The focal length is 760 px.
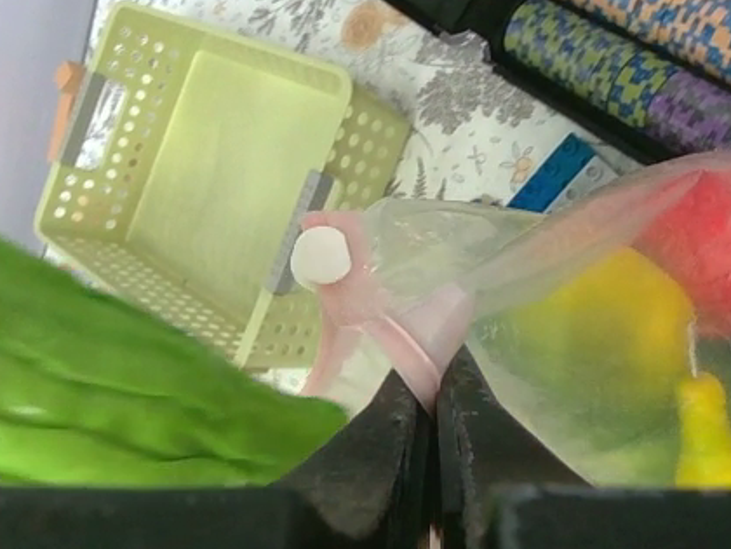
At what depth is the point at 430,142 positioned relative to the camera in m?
0.518

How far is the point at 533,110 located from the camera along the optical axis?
47.2cm

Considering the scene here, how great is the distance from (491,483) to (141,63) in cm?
64.9

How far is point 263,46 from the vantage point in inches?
20.72

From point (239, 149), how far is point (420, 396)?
547mm

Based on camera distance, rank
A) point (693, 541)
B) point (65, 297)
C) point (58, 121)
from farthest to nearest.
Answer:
point (58, 121), point (65, 297), point (693, 541)

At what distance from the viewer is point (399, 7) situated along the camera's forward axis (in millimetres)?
453

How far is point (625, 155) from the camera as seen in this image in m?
0.425

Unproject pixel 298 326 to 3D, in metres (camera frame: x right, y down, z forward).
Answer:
(-0.043, 0.035, 0.513)

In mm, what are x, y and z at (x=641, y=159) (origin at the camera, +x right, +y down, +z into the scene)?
(148, -61, 389)

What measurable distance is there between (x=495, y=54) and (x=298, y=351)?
0.773 feet

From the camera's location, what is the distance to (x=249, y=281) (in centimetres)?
60.3

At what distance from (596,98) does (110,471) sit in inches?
13.82

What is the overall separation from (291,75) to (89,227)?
23.4 cm

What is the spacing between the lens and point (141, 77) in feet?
2.189

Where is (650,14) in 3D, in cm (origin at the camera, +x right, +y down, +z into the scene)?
(15.1, -13.8, 38.4)

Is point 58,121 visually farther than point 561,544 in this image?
Yes

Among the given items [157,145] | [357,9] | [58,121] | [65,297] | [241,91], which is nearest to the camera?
[65,297]

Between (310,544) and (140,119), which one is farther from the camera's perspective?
(140,119)

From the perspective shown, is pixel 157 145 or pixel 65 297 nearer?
pixel 65 297

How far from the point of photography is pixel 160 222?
68.6 cm

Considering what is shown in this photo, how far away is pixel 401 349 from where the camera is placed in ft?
0.436

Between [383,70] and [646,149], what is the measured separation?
0.229m
